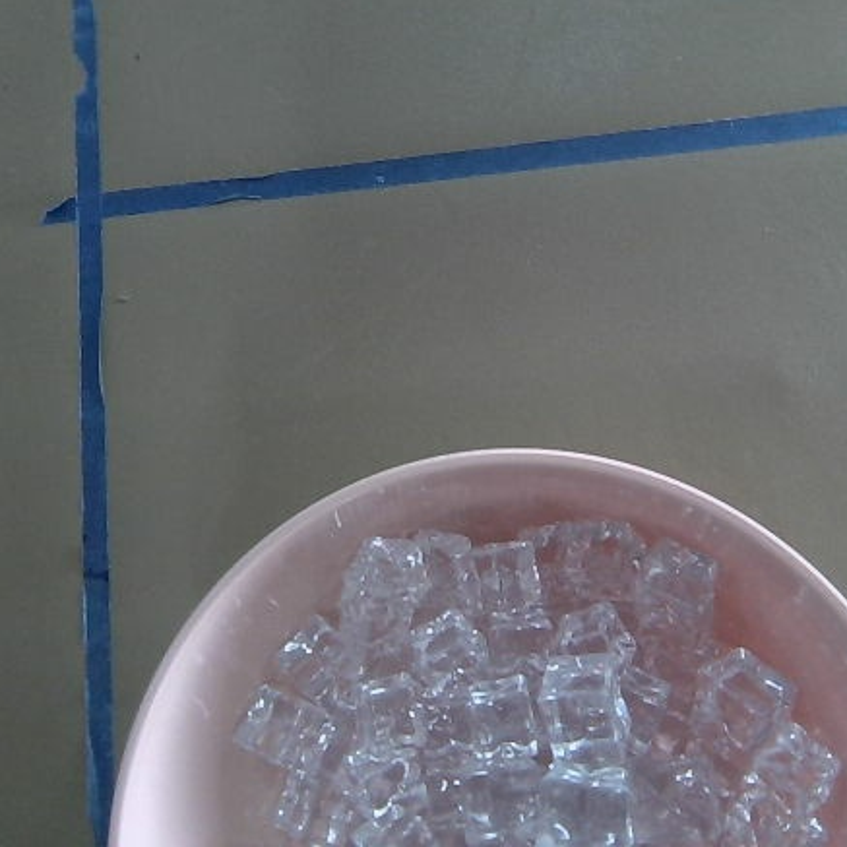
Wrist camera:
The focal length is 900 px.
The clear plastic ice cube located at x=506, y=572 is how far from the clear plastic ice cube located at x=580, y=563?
22 mm
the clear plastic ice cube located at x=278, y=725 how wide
23 mm
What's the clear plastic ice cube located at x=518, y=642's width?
19 mm
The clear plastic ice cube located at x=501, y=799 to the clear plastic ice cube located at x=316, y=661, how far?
68 mm
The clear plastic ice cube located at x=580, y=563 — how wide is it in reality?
30 mm
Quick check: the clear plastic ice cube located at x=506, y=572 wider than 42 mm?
No
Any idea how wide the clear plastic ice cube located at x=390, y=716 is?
19 mm
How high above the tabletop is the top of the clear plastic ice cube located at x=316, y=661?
47 mm
